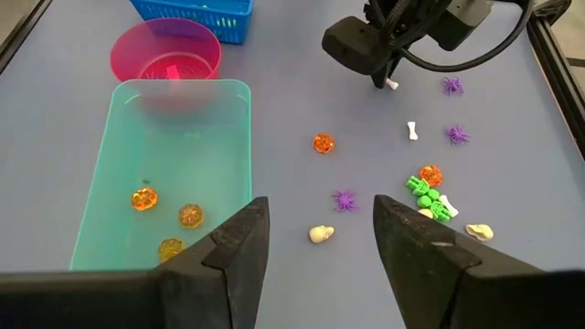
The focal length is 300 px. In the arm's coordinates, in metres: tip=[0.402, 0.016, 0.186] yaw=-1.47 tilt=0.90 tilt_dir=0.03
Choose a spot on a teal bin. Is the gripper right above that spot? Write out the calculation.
Teal bin: at (109, 164)
Going straight down, the gripper lands at: (285, 290)
Gap right in the picture ≈ -0.157 m
Gap up in the picture ≈ 0.089 m
Picture right, in the arm's axes = (cos(yaw), sin(yaw)) = (cos(-1.47), sin(-1.47)) = (0.101, -0.995)
Picture up, in the arm's axes = (-sin(yaw), cos(yaw)) = (0.995, 0.101)
Move = gap right × picture right + gap up × picture up = -0.157 × (0.101, -0.995) + 0.089 × (0.995, 0.101) = (0.073, 0.165) m
New position = tip + move = (0.402, 0.016) + (0.073, 0.165) = (0.475, 0.181) m
Distance to move = √(0.073² + 0.165²) = 0.180 m
Lined up (within 0.02 m)? 0.180 ≥ 0.02, so no
